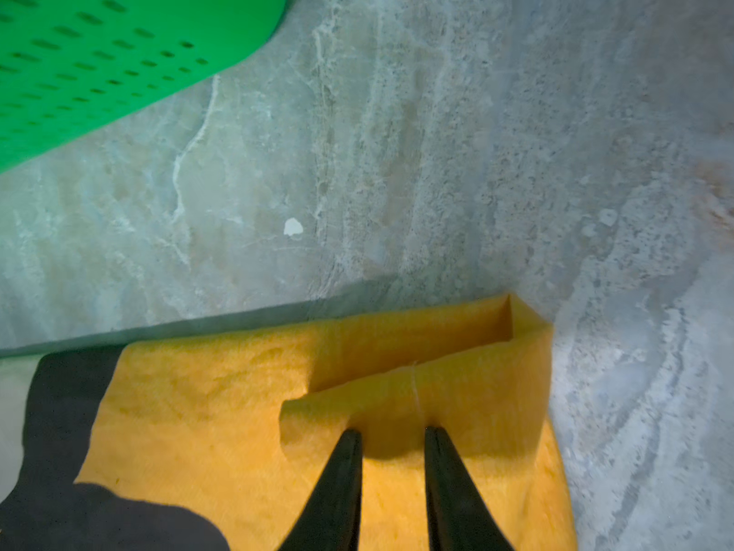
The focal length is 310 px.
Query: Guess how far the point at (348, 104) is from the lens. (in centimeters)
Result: 12.2 cm
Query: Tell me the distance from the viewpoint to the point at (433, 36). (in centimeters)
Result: 11.4 cm
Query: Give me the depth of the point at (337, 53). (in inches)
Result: 4.8 in
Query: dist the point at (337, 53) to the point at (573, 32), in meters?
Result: 0.086 m
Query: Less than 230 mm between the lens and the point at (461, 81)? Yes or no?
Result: Yes
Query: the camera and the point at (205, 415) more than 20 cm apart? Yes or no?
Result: No
